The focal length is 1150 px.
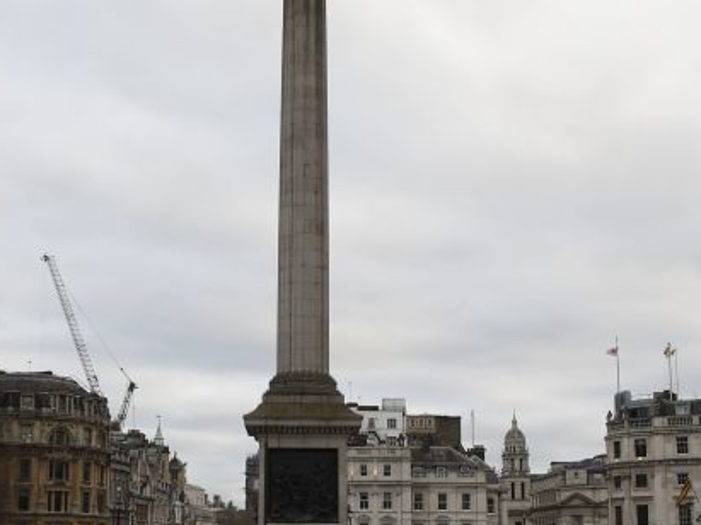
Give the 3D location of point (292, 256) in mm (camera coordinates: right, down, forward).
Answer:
(-2529, -217, 49781)

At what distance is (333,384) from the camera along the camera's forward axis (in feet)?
155

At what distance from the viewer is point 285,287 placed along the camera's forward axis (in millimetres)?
49527

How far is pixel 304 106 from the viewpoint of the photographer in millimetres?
51265

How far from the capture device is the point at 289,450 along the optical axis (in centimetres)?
4613

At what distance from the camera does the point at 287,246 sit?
1966 inches

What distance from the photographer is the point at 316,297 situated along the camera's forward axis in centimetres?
4935

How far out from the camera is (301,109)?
168 ft

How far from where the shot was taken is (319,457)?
152 feet

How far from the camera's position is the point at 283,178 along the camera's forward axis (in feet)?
167
